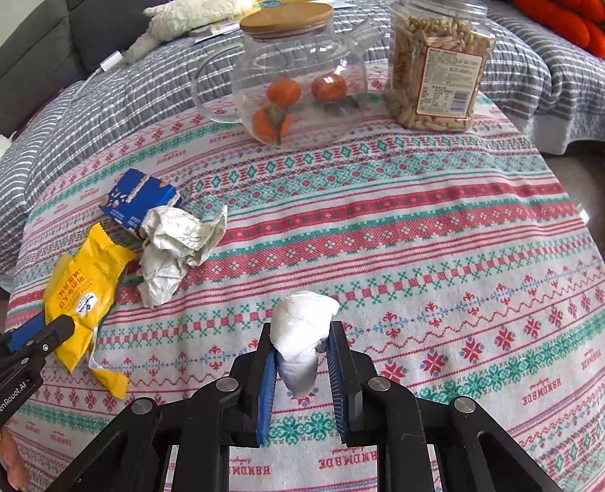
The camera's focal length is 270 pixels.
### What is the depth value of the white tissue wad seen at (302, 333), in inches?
3.9

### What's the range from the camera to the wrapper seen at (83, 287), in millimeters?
182

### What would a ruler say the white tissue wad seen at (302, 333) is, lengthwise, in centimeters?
4.0

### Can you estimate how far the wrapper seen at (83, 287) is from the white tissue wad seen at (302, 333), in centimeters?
21.4

